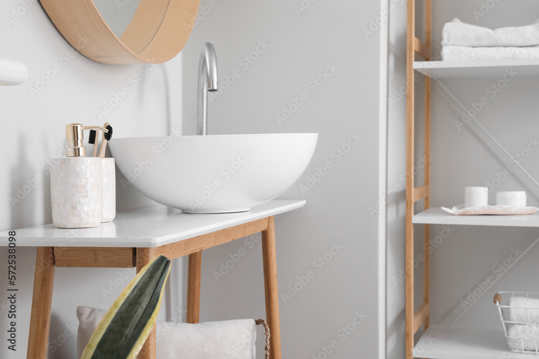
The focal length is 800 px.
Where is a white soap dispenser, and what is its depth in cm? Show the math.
Location: (75, 184)
Endpoints: (74, 123), (76, 227)
Size in pixels = sqrt((76 - 74)**2 + (227 - 123)**2) = 104 px
Real size ~ 17.1 cm
Depth = focal length * real size / size in pixels = 800 * 17.1 / 104 = 131.5 cm
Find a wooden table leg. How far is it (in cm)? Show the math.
Location: (194, 287)
Endpoints: (192, 323), (195, 252)
Size in pixels = sqrt((195 - 192)**2 + (323 - 252)**2) = 71 px
Real size ~ 16.5 cm
Depth = focal length * real size / size in pixels = 800 * 16.5 / 71 = 185.9 cm
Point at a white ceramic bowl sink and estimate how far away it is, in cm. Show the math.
Location: (213, 169)
Endpoints: (121, 170), (307, 164)
Size in pixels = sqrt((307 - 121)**2 + (170 - 164)**2) = 186 px
Real size ~ 33.8 cm
Depth = focal length * real size / size in pixels = 800 * 33.8 / 186 = 145.4 cm
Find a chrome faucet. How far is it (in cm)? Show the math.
Location: (205, 84)
Endpoints: (201, 134), (209, 43)
Size in pixels = sqrt((209 - 201)**2 + (134 - 43)**2) = 91 px
Real size ~ 19.4 cm
Depth = focal length * real size / size in pixels = 800 * 19.4 / 91 = 170.5 cm
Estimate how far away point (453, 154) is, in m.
2.136
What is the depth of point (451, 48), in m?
1.865
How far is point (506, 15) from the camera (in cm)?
207.5
